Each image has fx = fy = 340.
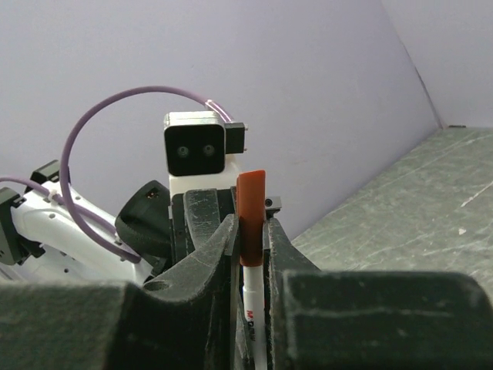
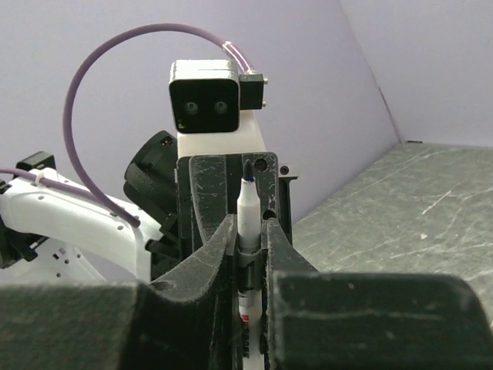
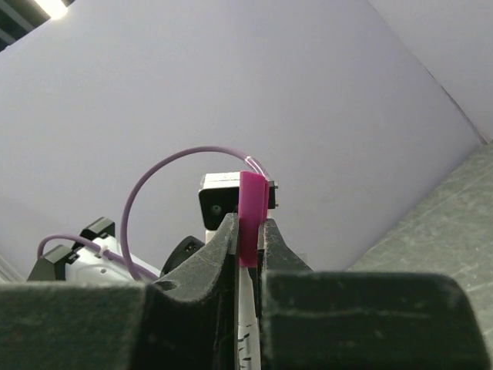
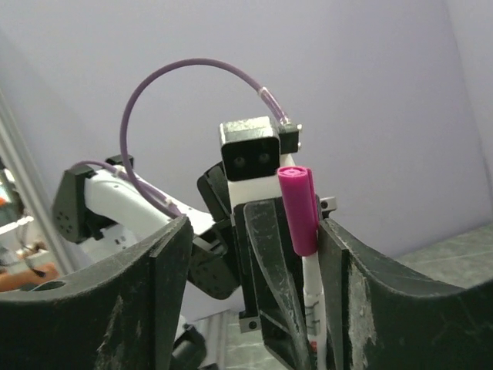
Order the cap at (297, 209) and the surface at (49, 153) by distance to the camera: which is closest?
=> cap at (297, 209)
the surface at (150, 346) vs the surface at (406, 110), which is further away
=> surface at (406, 110)
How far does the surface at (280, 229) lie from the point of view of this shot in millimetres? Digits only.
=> 225
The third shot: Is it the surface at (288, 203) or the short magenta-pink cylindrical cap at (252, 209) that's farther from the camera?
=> surface at (288, 203)
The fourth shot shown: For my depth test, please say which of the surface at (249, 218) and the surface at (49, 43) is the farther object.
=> surface at (49, 43)
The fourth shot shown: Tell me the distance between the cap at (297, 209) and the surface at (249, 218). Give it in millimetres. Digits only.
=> 96
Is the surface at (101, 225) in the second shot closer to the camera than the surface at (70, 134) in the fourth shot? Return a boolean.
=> true
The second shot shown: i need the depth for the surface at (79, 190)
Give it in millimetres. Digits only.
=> 370
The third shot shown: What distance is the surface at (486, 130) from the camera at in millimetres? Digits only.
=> 747
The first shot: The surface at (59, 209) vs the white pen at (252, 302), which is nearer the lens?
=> white pen at (252, 302)
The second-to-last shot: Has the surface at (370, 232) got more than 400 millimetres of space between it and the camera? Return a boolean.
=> true
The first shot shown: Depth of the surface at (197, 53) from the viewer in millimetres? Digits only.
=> 709
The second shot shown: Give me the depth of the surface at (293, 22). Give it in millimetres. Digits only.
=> 794
